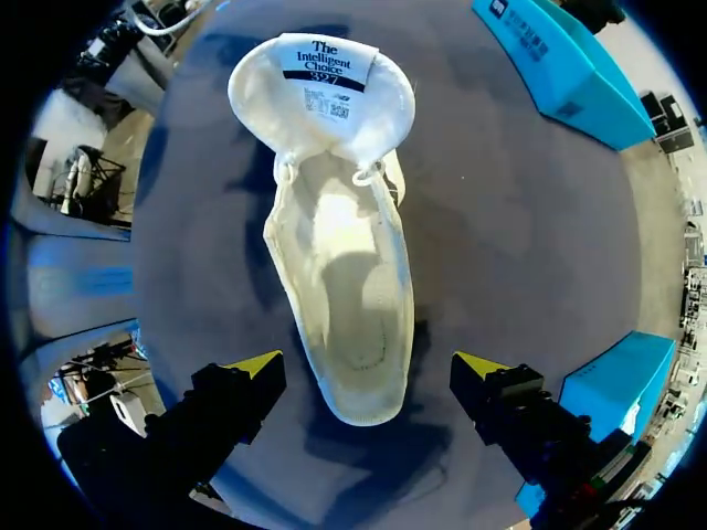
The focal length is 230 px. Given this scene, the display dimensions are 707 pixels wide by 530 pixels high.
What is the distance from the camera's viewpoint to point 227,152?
8.41 inches

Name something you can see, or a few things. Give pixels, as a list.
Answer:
- shoe [341, 287]

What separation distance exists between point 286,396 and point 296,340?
0.07 m

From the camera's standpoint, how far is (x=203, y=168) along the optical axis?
21.3 centimetres

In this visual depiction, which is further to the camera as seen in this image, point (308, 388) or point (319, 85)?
point (308, 388)

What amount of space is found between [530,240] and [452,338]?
15.0 centimetres

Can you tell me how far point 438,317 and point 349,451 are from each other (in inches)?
7.97

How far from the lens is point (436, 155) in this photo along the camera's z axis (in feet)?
0.73

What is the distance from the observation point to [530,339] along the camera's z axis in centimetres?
23.0

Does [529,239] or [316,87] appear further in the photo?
[529,239]

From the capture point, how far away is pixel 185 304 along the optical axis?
216 millimetres

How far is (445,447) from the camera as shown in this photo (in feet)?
0.76

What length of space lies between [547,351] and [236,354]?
39.0 cm

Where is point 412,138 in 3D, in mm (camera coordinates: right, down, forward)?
(47, -144, 220)

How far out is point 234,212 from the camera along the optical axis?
0.22 metres

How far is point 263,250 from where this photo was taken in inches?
8.59

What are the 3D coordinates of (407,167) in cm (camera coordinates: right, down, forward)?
(3.9, -10.7, 22.1)
